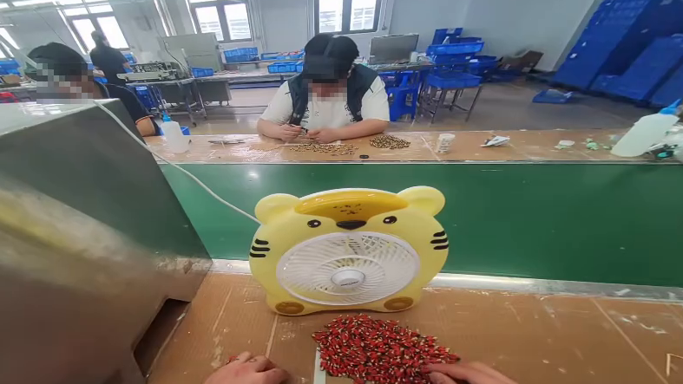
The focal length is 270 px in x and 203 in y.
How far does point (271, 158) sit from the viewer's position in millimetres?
1065

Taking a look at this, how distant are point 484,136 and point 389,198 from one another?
115.9 centimetres

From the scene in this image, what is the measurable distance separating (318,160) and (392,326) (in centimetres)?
77.8

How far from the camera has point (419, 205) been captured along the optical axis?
1.014 feet

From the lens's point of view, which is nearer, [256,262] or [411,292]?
[256,262]

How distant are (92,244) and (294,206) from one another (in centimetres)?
21.8

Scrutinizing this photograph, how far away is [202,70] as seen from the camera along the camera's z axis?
151.38 inches

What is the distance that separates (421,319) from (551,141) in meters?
1.16

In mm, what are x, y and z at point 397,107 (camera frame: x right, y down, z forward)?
(703, -1453, 4124)

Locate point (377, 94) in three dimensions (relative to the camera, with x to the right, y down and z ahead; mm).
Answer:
(140, -546, 1325)

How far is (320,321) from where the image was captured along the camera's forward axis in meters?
0.41

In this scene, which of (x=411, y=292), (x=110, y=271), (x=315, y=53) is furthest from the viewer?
(x=315, y=53)

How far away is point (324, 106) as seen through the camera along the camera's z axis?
1.40 metres

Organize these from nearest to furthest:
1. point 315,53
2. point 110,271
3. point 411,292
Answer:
point 110,271 → point 411,292 → point 315,53

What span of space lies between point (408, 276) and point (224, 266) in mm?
366

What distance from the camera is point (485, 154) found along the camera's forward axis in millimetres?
1120

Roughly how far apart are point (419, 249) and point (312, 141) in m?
0.96

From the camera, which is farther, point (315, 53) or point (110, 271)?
point (315, 53)

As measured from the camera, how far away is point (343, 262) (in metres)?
0.33

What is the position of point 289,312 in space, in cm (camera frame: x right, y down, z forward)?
(-7.8, 24.6, 38.4)

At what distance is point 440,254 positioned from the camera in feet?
1.17

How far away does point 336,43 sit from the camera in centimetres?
109.5
